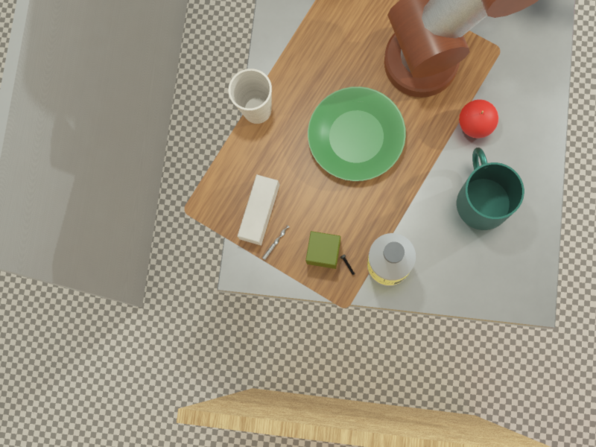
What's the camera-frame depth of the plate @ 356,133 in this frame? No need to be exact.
Approx. 1.3 meters
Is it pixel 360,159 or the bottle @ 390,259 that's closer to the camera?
The bottle @ 390,259
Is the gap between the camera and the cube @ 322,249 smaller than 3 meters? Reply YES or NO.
YES
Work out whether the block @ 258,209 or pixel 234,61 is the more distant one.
Pixel 234,61
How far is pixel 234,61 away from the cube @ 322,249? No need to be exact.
Approx. 1.1 meters
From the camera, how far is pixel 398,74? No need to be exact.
Approx. 1.3 meters
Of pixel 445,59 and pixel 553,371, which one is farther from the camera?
Pixel 553,371
